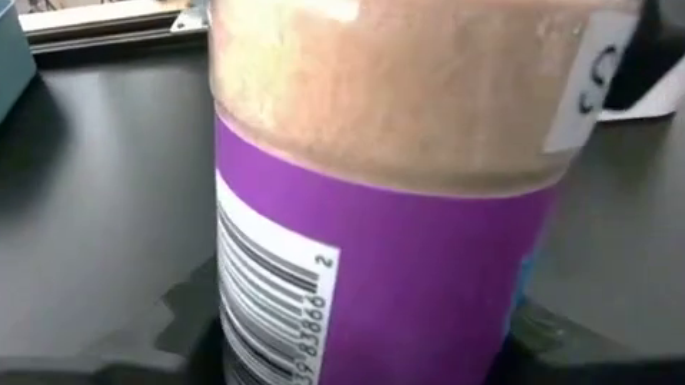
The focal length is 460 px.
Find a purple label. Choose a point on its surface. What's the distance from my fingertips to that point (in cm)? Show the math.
Where the fingertips would meet: at (328, 259), depth ≈ 11.0 cm
Purple label: at (369, 272), depth ≈ 5.6 cm
Ahead = object depth - fingertip depth = 5.6 - 11.0 = -5.4 cm
Right of the fingertips ≈ 0.0 cm
Down from the fingertips ≈ -0.8 cm
Total distance = √(ahead² + right² + down²) = √((-5.4)² + 0.0² + (-0.8)²) = 5.5 cm
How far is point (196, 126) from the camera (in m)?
0.392
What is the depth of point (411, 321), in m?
0.059
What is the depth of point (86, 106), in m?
0.442
